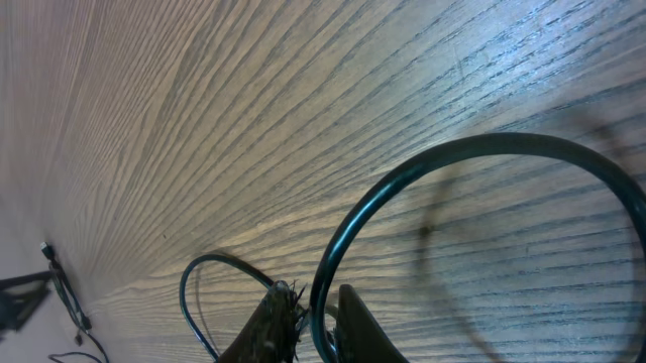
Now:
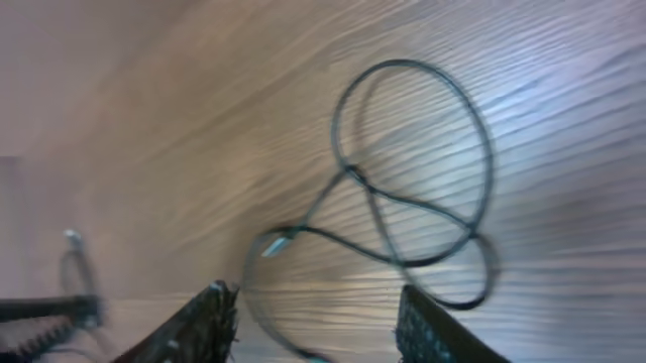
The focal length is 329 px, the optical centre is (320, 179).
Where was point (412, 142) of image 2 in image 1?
[205, 61]
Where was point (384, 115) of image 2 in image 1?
[173, 34]
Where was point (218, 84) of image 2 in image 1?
[60, 53]
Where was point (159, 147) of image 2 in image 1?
[55, 141]
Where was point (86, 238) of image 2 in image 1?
[53, 246]
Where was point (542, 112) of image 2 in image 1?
out of view
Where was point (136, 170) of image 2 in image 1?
[52, 171]
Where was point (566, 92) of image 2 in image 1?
out of view
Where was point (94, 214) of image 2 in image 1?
[49, 221]
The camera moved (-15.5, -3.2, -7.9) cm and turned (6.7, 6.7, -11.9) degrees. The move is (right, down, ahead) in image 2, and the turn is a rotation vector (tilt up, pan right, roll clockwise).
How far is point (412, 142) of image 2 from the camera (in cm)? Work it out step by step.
Same point in image 1: (205, 61)
Lens distortion: small
With the camera's turn undone = (205, 61) rotated by (-6.7, -6.7, 11.9) degrees = (189, 74)
Parallax in x = 189 - 412 = -223 px
Pixels from centre = 189 - 320 = -131 px
Depth = (focal length * move right - pixels from centre * move ahead) / parallax = (329 * (-15.5) - (-131) * (-7.9)) / (-223) = (-5099.5 - 1034.9) / (-223) = -6134.4 / (-223) = 27.5 cm
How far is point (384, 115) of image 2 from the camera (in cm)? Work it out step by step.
Same point in image 1: (173, 34)
Lens distortion: small
With the camera's turn undone = (173, 34) rotated by (-6.7, -6.7, 11.9) degrees = (163, 40)
Parallax in x = 163 - 384 = -221 px
Pixels from centre = 163 - 320 = -157 px
Depth = (focal length * move right - pixels from centre * move ahead) / parallax = (329 * (-15.5) - (-157) * (-7.9)) / (-221) = (-5099.5 - 1240.3) / (-221) = -6339.8 / (-221) = 28.7 cm
